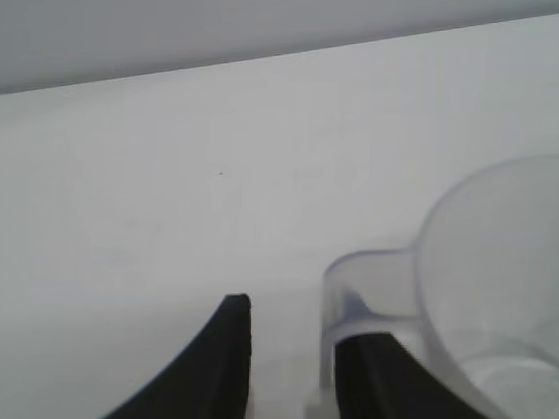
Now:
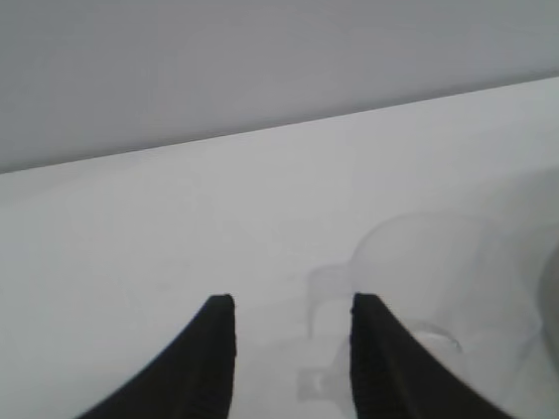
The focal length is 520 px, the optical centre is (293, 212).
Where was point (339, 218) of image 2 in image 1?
[383, 172]
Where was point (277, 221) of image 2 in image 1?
[294, 173]
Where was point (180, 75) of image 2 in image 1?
out of view
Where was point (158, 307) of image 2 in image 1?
[112, 289]
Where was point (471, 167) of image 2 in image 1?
out of view
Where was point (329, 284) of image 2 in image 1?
[365, 268]
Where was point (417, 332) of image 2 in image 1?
[504, 356]
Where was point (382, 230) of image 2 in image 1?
[445, 191]
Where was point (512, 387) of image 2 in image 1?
out of view
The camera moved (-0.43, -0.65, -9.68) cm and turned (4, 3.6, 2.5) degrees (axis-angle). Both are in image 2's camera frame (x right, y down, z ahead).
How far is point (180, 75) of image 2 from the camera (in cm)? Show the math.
In image 1: out of view, so can't triangulate
Depth ≈ 39.1 cm
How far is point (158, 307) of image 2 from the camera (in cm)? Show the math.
In image 1: (112, 289)
Lens distortion: small
With the camera's turn undone = (112, 289) rotated by (-4, -3.6, -2.5) degrees = (76, 338)
Shift in x = 76 − 158 = -82 px
Pixels from centre = 76 − 293 = -217 px
Depth = (focal length × move right − pixels from centre × move ahead) ÷ shift = (520 × (-0.43) − (-217) × (-9.68)) ÷ (-82) = (-223.6 − 2100.56) ÷ (-82) = -2324.16 ÷ (-82) = 28.3 cm
